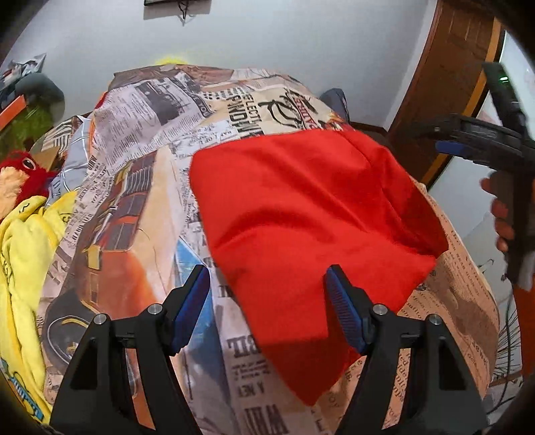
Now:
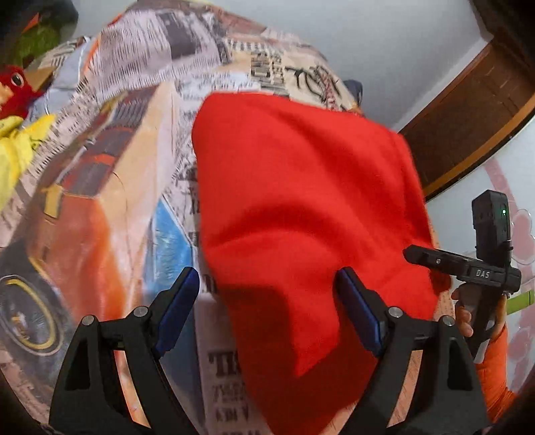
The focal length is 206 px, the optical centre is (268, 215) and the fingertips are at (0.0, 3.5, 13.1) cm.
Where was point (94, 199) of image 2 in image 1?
[127, 251]
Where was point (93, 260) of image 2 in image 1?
[135, 295]
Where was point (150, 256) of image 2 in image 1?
[178, 282]
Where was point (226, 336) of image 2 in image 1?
[240, 325]
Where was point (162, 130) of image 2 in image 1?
[169, 188]
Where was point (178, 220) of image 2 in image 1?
[195, 251]
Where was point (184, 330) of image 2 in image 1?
[209, 327]
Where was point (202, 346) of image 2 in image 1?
[222, 337]
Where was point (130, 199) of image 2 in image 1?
[157, 246]
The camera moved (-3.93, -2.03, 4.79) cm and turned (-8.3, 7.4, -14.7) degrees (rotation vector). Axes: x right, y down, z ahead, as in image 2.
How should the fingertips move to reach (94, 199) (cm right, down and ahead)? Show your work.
Match in image 1: (127, 251)
Lens distortion: too large to triangulate
Depth by eye ≈ 16.3 cm
Right of the camera ≈ -18.9 cm
Down from the camera ≈ -1.7 cm
Offset = (right, down, depth) - fingertips = (-18.9, -1.7, 16.3) - (0.0, 3.5, 13.1) = (-18.9, -5.2, 3.2) cm
Would the fingertips close on that exact spot? no
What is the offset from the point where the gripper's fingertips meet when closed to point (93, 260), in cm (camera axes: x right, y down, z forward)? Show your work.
Match in image 1: (135, 295)
Lens distortion: large, but it has little effect on this depth
With the camera's turn undone = (135, 295) rotated by (8.3, -7.4, 14.7) degrees = (86, 227)
Disparity in y = 227 - 260 = -33 px
Pixels from centre = 227 - 215 = 12 px
Depth = (focal length × move down - pixels from centre × move ahead) / disparity = (206 × (-2.03) - 12 × 4.79) / (-33) = (-418.18 - 57.48) / (-33) = -475.66 / (-33) = 14.4 cm
Right of the camera ≈ -17.1 cm
Down from the camera ≈ 4.4 cm
Offset = (right, down, depth) - fingertips = (-17.1, 4.4, 14.4) - (0.0, 3.5, 13.1) = (-17.1, 0.9, 1.3) cm
Would the fingertips close on that exact spot? no
